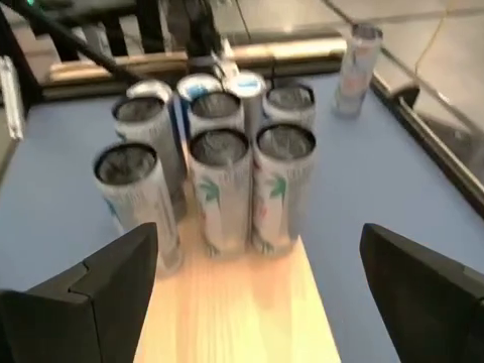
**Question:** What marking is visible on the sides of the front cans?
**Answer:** A green palm tree design.

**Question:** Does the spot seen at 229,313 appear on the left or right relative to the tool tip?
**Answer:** left

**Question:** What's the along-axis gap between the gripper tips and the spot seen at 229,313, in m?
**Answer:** 0.18

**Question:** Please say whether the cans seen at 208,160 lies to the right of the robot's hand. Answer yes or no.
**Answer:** No

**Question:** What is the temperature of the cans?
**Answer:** The temperature of the cans cannot be determined from the photo.

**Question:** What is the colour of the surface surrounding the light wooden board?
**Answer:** Greyish blue.

